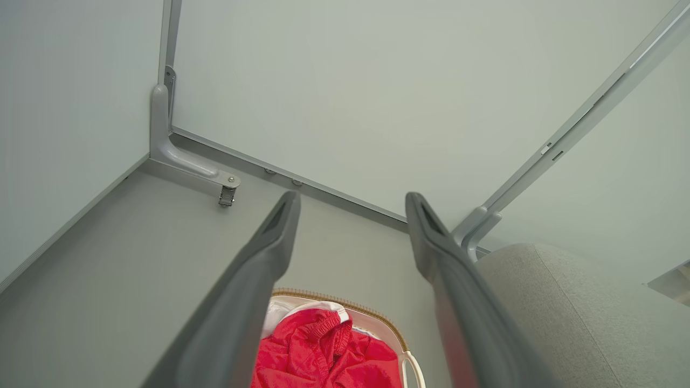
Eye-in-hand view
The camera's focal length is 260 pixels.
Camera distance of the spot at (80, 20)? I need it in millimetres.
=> I'd say 306 mm.
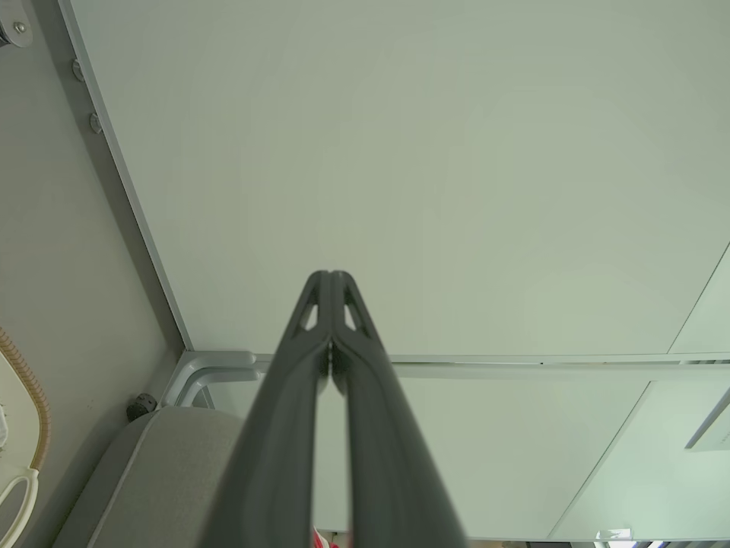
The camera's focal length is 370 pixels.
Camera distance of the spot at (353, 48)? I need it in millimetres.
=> I'd say 562 mm.
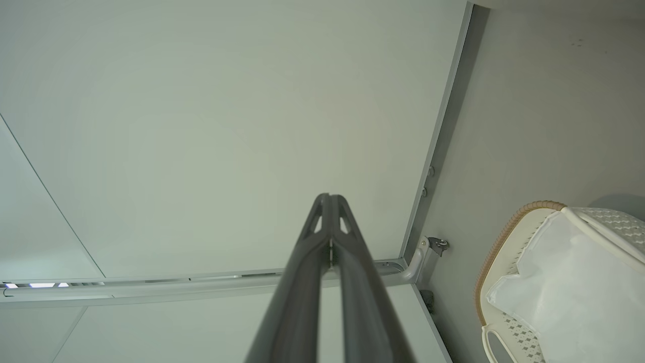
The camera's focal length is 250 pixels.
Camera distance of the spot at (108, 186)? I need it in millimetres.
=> I'd say 688 mm.
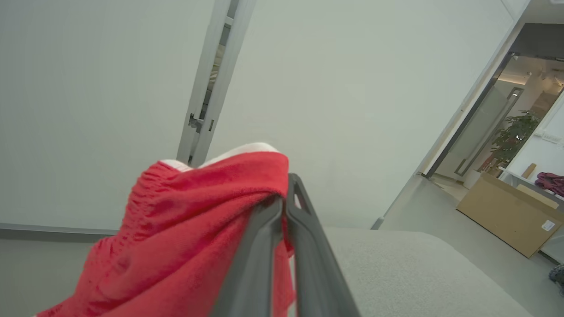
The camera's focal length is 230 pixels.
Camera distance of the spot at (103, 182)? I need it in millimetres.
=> I'd say 594 mm.
